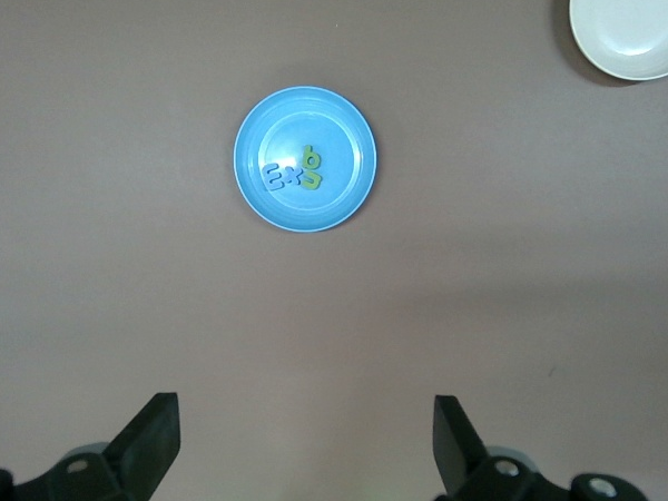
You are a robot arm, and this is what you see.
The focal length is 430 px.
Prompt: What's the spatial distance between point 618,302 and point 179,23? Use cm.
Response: ~75.7cm

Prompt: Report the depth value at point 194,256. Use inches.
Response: It's 25.5in away.

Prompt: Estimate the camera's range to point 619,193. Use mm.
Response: It's 621mm away.

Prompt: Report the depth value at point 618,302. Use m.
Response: Point 618,302 sits about 0.642m away.

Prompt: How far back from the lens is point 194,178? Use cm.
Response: 63.3cm or so.

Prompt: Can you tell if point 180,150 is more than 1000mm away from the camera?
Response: no

